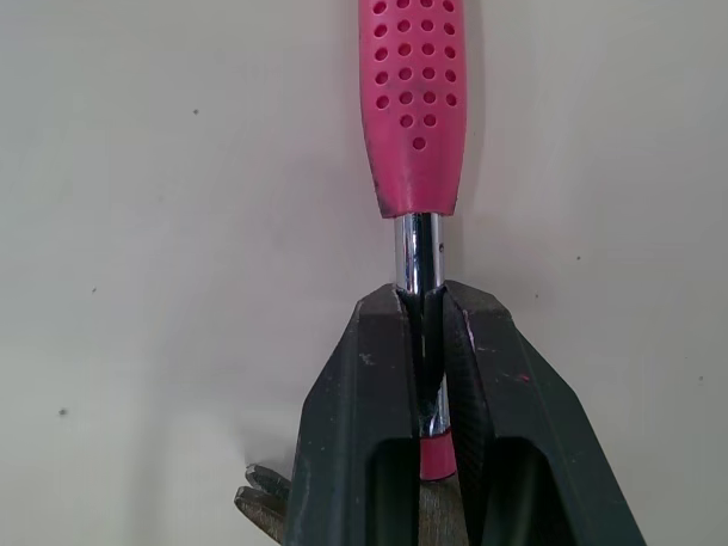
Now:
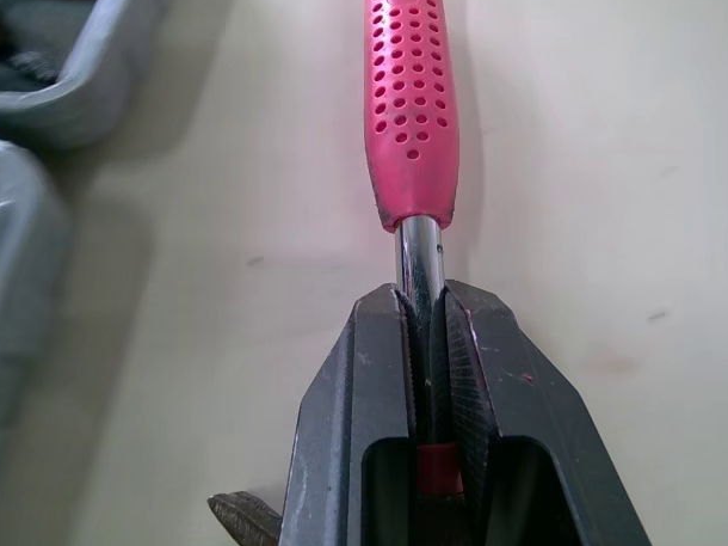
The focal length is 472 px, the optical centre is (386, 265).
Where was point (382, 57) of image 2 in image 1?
moved
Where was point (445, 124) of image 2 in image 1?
moved
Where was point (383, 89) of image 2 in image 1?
moved
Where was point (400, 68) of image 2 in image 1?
moved
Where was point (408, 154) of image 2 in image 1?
moved
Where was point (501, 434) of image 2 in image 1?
on the gripper
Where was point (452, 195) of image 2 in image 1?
moved
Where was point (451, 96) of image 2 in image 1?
moved
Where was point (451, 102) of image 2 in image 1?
moved
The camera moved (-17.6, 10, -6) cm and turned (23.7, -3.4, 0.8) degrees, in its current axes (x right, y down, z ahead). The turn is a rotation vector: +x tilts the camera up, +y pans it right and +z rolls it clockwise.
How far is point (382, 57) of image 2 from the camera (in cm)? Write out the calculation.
Same point in image 1: it moved, so can't triangulate
Estimated depth ~ 11.6 cm
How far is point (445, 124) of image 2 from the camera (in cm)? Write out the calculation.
Same point in image 1: it moved, so can't triangulate
Estimated depth ~ 10.6 cm
